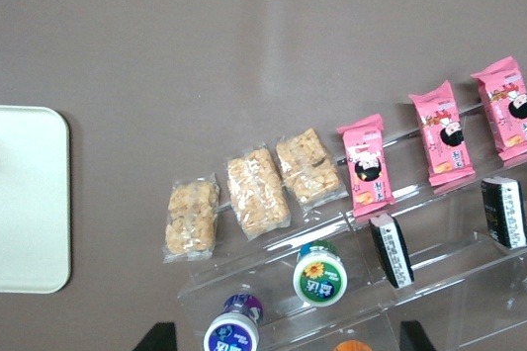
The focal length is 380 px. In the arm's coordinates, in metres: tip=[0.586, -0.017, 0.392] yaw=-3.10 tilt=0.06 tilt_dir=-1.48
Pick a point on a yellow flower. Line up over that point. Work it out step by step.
Yellow flower: at (314, 270)
Going straight down, the gripper lands at: (311, 213)
Error right in the picture ≈ 0.005 m
Error up in the picture ≈ -0.038 m
Picture right, in the arm's axes = (cos(yaw), sin(yaw)) = (cos(-3.10), sin(-3.10)) = (-0.999, -0.042)
Picture up, in the arm's axes = (-sin(yaw), cos(yaw)) = (0.042, -0.999)
Move = error right × picture right + error up × picture up = 0.005 × (-0.999, -0.042) + (-0.038) × (0.042, -0.999) = (-0.007, 0.038) m
Goal = tip + move = (0.586, -0.017) + (-0.007, 0.038) = (0.579, 0.021) m
Length of the move = √((-0.007)² + 0.038²) = 0.039 m
Lined up before moving (within 0.02 m)? 0.039 ≥ 0.02, so no
